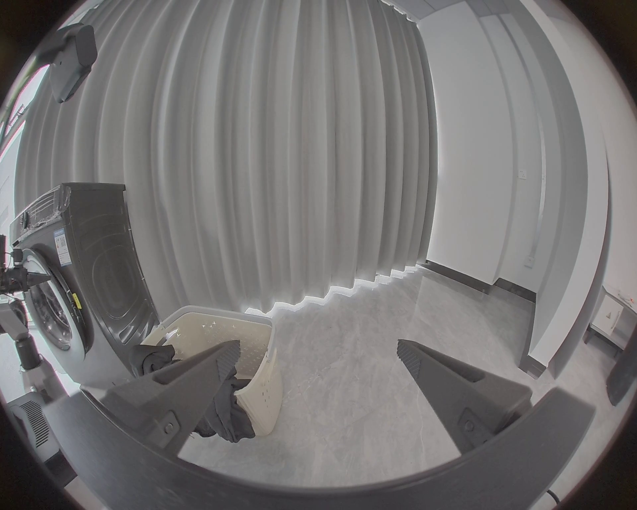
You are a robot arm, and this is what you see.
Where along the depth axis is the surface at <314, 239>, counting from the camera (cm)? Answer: approximately 104.1 centimeters
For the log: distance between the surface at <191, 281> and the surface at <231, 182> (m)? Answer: approximately 0.550 meters
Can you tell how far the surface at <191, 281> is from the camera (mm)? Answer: approximately 775 millimeters
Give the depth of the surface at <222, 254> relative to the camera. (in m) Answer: approximately 0.797 meters
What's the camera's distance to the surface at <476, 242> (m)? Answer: approximately 1.141 meters
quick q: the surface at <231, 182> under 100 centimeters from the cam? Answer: yes
